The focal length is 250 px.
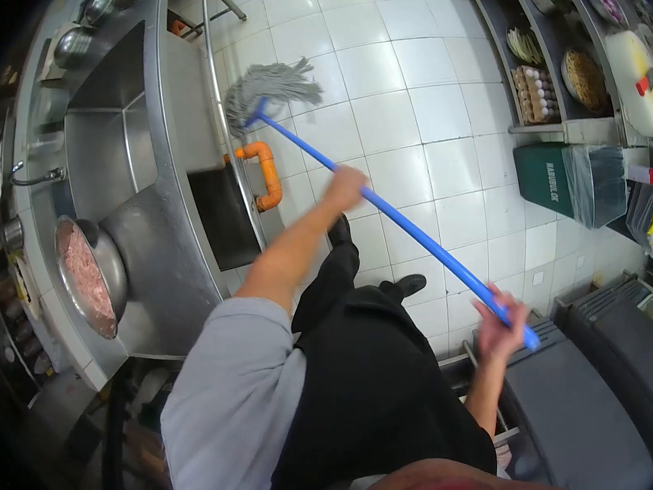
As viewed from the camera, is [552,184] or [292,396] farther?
[552,184]

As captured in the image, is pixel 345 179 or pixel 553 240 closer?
pixel 345 179

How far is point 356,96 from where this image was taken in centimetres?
111.4

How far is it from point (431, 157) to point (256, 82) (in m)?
1.011

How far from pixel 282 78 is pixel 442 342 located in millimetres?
1934

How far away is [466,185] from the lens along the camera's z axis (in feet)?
3.899

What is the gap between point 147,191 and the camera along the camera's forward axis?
1.585ft

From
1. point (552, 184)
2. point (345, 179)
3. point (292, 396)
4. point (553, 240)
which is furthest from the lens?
point (553, 240)

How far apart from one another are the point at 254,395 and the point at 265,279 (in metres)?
0.236

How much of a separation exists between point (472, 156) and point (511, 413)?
140.8cm

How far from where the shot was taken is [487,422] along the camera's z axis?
0.329 m

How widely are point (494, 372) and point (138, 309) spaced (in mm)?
972

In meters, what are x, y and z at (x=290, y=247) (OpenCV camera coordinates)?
(-0.063, 0.004, 0.436)

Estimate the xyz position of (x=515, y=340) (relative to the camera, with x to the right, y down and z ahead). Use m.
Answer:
(0.356, 0.184, 0.354)

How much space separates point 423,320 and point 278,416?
1420 millimetres

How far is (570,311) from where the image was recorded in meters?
1.072

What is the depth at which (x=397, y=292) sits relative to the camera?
135.5cm

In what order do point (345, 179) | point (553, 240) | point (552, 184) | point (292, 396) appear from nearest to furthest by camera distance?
point (292, 396), point (345, 179), point (552, 184), point (553, 240)

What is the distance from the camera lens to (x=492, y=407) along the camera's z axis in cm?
33.6

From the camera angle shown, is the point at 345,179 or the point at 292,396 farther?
the point at 345,179

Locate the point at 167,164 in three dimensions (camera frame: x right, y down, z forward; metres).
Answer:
(-0.347, -0.173, 0.444)

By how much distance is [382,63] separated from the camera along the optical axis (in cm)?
103.0

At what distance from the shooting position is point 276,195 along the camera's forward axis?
3.130 feet
